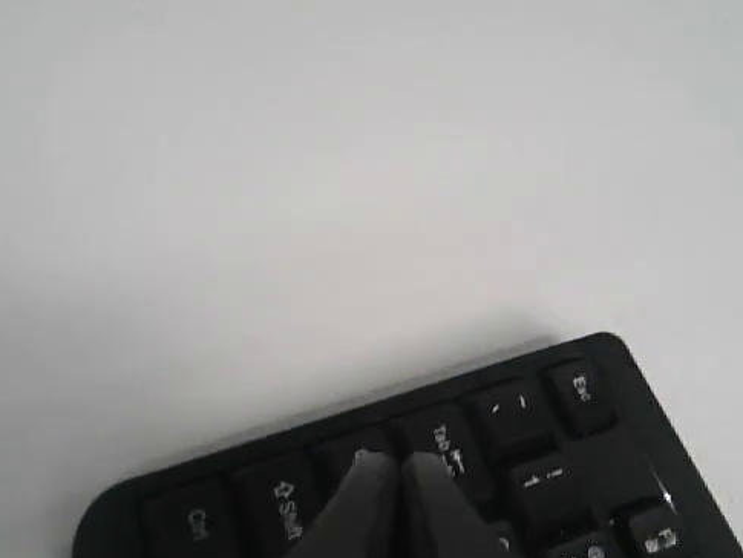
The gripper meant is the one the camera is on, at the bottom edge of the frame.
Find: distance between gripper tips and the keyboard at (573,523). Measure in cm. Return JSON.
Answer: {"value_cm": 6.4}
